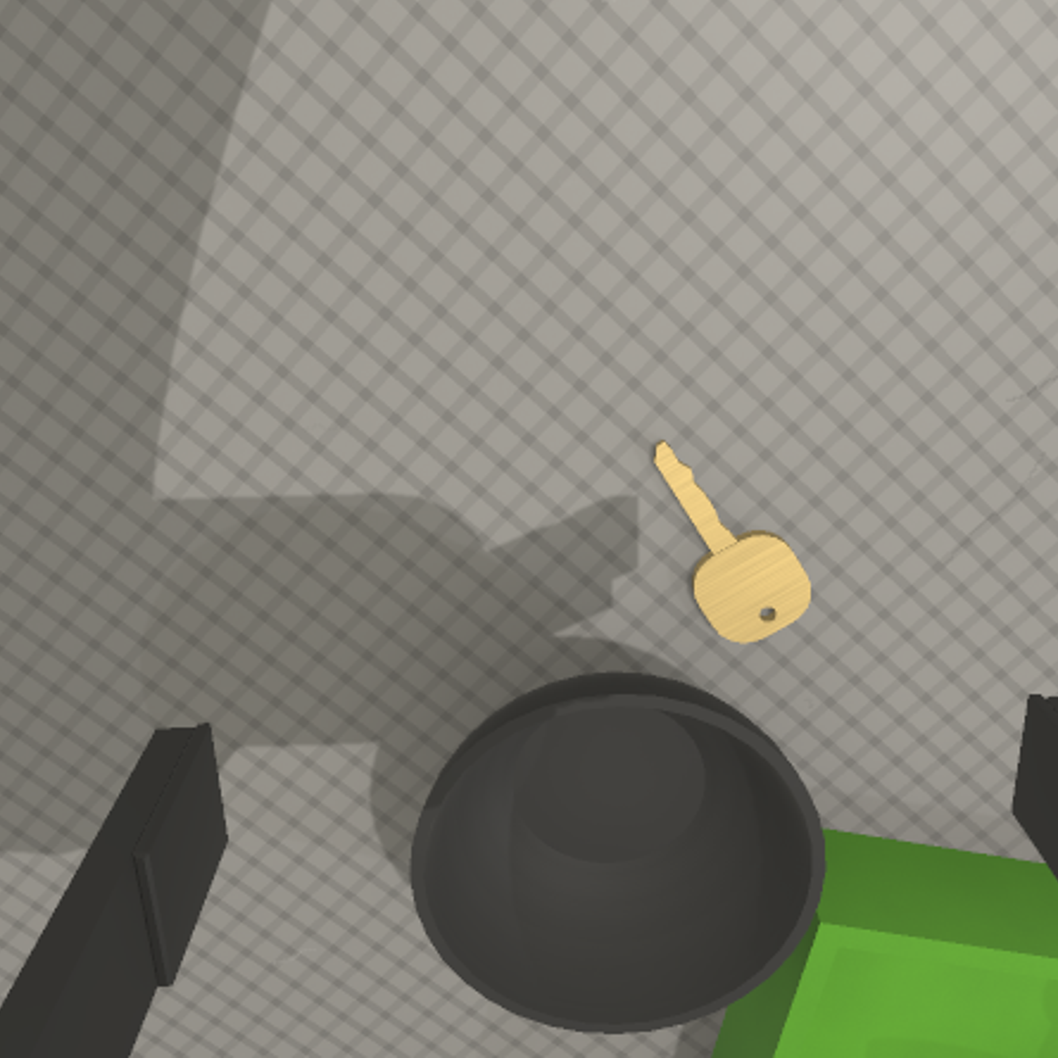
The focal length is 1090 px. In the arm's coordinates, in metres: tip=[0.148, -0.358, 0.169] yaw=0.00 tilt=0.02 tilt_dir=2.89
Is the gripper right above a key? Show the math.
Key: at (738, 567)
Going straight down, the gripper lands at: (584, 457)
Gap right in the image ~ 0.035 m
Gap up in the image ~ -0.026 m
Image right, in the arm's axes = (cos(yaw), sin(yaw)) = (cos(0.00), sin(0.00)) = (1.000, 0.000)
Image up, in the arm's axes = (-sin(yaw), cos(yaw)) = (0.000, 1.000)
Move = gap right * image right + gap up * image up = 0.035 * (1.000, 0.000) + (-0.026) * (0.000, 1.000) = (0.035, -0.026) m
Goal = tip + move = (0.148, -0.358) + (0.035, -0.026) = (0.183, -0.384) m
Distance to move = sqrt(0.035**2 + (-0.026)**2) = 0.044 m
Lined up (within 0.02 m)? 0.044 >= 0.02, so no
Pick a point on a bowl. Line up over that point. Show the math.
Bowl: at (616, 854)
Going straight down, the gripper lands at: (584, 457)
Gap right in the image ~ 0.007 m
Gap up in the image ~ -0.106 m
Image right, in the arm's axes = (cos(yaw), sin(yaw)) = (cos(0.00), sin(0.00)) = (1.000, 0.000)
Image up, in the arm's axes = (-sin(yaw), cos(yaw)) = (0.000, 1.000)
Move = gap right * image right + gap up * image up = 0.007 * (1.000, 0.000) + (-0.106) * (0.000, 1.000) = (0.007, -0.106) m
Goal = tip + move = (0.148, -0.358) + (0.007, -0.106) = (0.155, -0.464) m
Distance to move = sqrt(0.007**2 + (-0.106)**2) = 0.106 m
Lined up already (within 0.02 m)? 0.106 >= 0.02, so no
